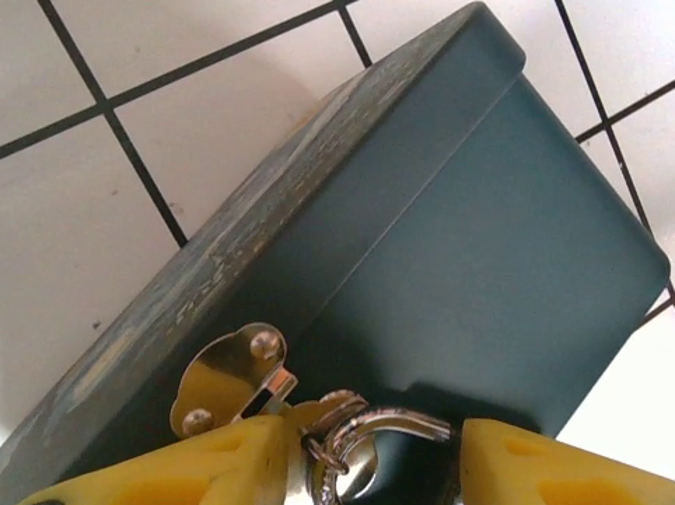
Report the point-to-point distance between the surface at (426,269) and the surface at (503,90). Round it. Answer in a sentence.
Answer: A straight line from the surface at (426,269) to the surface at (503,90) would be 4 cm long.
Report the point-to-point distance between the surface at (303,452) and the surface at (660,367). Round it. Answer in a sentence.
Answer: A straight line from the surface at (303,452) to the surface at (660,367) would be 26 cm long.
Report the point-to-point distance between the surface at (490,328) and the surface at (11,307). Round it. Answer in a sentence.
Answer: A straight line from the surface at (490,328) to the surface at (11,307) would be 17 cm long.
is the surface at (303,452) more distant from the lens than the surface at (11,307)
(Y/N)
Answer: N
For the surface at (503,90) and the surface at (660,367), which is farther from the camera? Answer in a sentence.
Answer: Checking the surface at (503,90) against the surface at (660,367), the farther from the camera turns out to be the surface at (660,367).
Compute the depth of the surface at (426,269) in camera coordinates. Round it. Answer in a sentence.
Answer: Relative to the camera, the surface at (426,269) sits at a depth of 10 cm.
Can you tell how far the surface at (402,463) is from the camera? Round it. Answer in a sentence.
Answer: The surface at (402,463) is at a depth of 10 cm.
